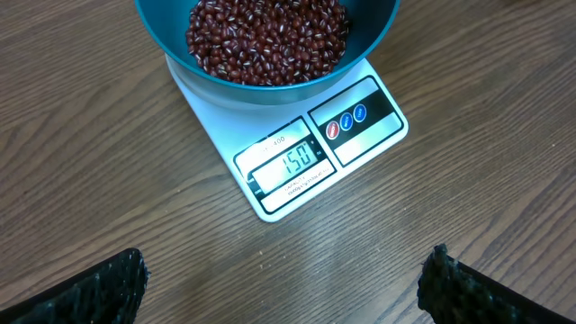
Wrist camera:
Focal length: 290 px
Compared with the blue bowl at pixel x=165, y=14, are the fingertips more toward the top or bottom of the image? The fingertips are closer to the bottom edge than the blue bowl at pixel x=165, y=14.
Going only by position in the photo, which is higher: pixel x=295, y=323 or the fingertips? The fingertips are higher in the photo.
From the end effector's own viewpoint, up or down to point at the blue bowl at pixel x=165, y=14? Camera frame says up.
